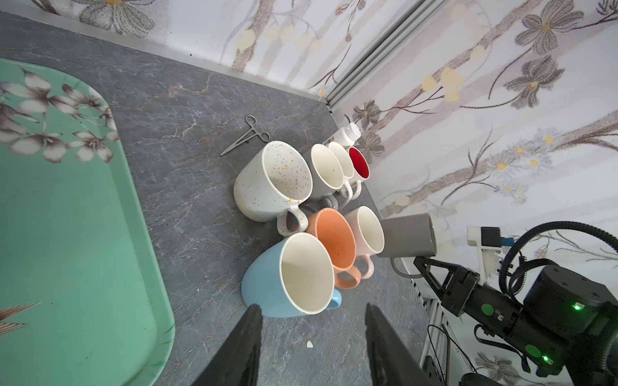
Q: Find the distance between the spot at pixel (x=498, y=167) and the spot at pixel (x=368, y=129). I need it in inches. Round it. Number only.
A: 15
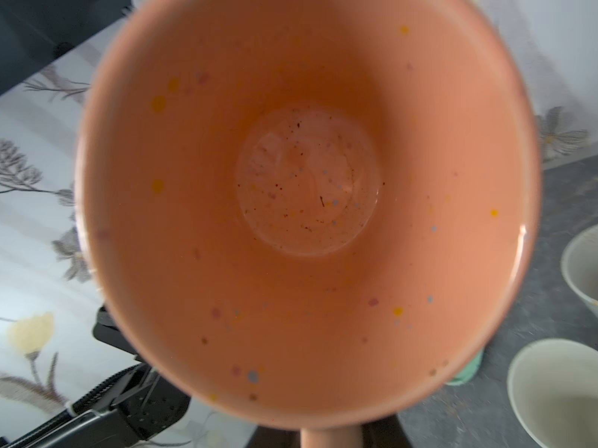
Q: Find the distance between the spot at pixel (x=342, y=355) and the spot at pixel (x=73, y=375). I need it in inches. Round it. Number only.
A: 32
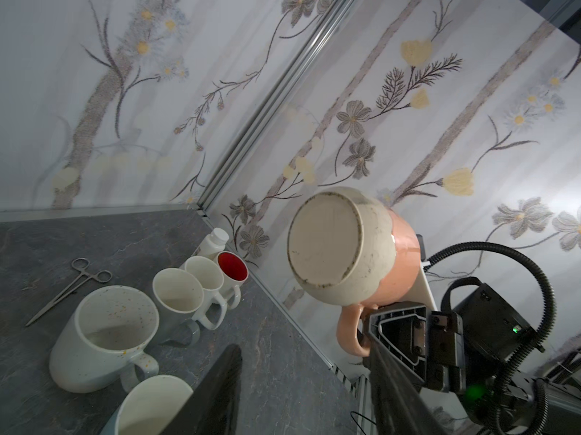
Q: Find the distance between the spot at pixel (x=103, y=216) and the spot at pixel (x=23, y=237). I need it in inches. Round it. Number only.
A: 5
